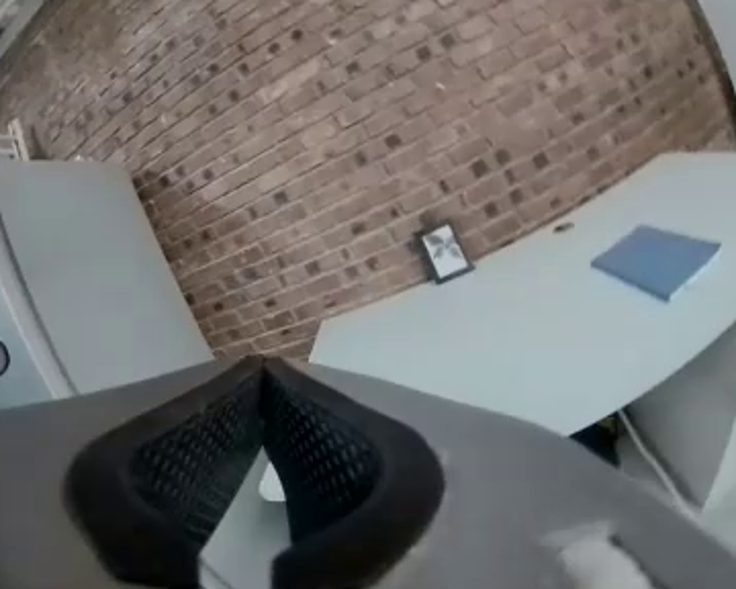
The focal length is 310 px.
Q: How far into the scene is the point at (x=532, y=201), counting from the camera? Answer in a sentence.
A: The camera sees the point at (x=532, y=201) at a depth of 0.865 m.
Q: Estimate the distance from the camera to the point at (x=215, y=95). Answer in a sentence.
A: The photo places the point at (x=215, y=95) at a depth of 0.709 m.
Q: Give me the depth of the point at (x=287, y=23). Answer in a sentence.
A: The z-distance from the camera to the point at (x=287, y=23) is 0.645 m.
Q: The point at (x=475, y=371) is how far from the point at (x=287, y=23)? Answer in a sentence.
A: Going straight from the point at (x=287, y=23) to the point at (x=475, y=371) covers 0.956 m.
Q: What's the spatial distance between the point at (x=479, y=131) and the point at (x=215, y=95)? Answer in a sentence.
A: Going straight from the point at (x=479, y=131) to the point at (x=215, y=95) covers 0.774 m.
